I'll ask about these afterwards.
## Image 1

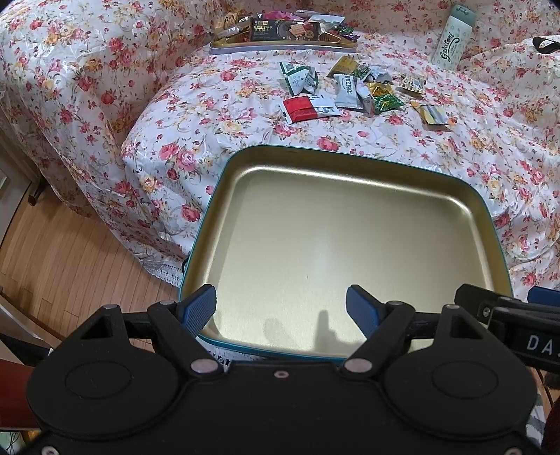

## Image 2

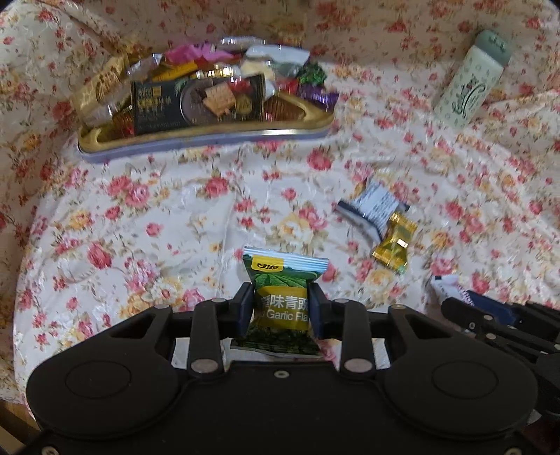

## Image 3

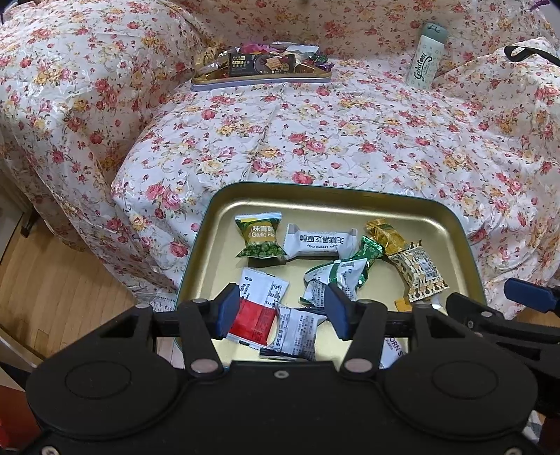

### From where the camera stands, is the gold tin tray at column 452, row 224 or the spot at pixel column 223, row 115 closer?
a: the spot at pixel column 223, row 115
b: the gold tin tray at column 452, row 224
b

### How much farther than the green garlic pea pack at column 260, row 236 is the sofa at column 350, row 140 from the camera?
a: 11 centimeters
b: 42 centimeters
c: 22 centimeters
a

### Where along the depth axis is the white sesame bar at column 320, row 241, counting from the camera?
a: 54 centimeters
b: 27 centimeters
b

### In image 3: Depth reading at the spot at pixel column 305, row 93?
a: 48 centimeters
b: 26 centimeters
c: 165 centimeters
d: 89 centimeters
a

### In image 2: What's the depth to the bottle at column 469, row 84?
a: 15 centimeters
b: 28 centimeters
b

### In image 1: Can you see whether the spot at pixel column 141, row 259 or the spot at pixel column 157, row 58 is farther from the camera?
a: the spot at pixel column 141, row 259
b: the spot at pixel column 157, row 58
a

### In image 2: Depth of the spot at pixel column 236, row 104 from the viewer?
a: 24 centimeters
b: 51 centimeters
a

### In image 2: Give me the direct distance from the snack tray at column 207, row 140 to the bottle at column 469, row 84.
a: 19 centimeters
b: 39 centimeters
b

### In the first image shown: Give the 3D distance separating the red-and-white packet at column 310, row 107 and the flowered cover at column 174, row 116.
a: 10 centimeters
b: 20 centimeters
b

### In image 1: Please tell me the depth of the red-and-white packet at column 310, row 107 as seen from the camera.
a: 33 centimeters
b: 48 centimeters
a

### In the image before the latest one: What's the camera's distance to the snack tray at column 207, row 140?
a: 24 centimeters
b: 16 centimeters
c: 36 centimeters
a

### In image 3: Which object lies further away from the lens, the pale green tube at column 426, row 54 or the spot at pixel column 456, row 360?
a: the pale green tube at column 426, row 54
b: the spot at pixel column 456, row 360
a

